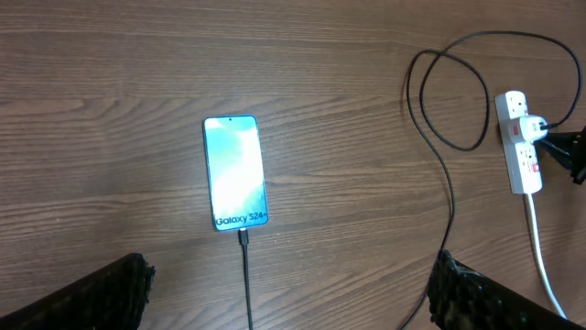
Operator: What's the left-right separation from the fingertips to the phone at pixel x=231, y=131? (in centimetres)
Robot: Left 8.8cm.
Operator: Does the TCP fall short of the phone at pixel x=231, y=131 after 20cm along its heading? Answer yes or no.
Robot: Yes.
